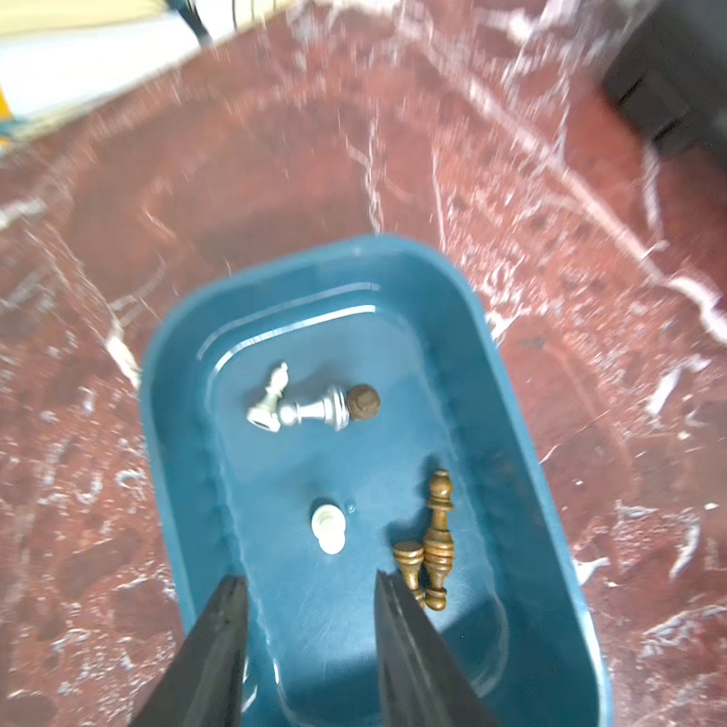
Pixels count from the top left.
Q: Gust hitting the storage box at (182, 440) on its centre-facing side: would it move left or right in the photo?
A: left
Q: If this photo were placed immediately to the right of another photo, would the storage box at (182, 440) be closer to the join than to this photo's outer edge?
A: yes
